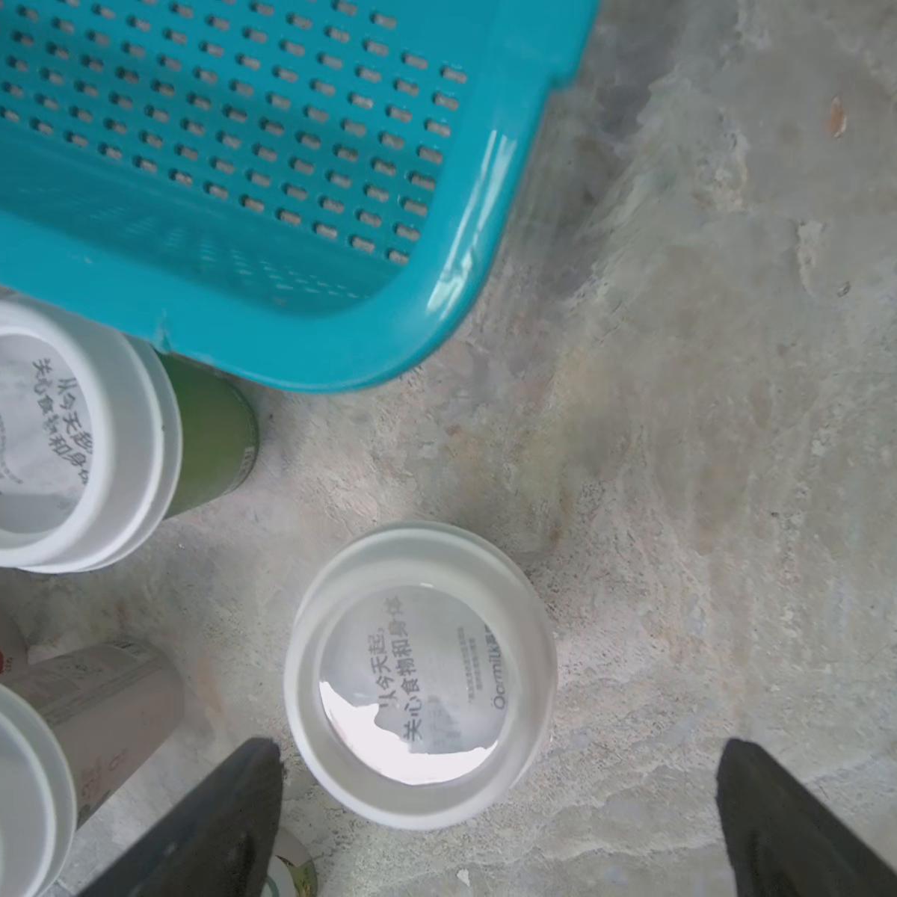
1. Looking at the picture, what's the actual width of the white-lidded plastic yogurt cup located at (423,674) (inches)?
Around 3.1 in.
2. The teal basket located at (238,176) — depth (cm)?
Around 19.6 cm.
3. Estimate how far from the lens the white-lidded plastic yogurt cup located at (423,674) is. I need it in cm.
Around 14.7 cm.
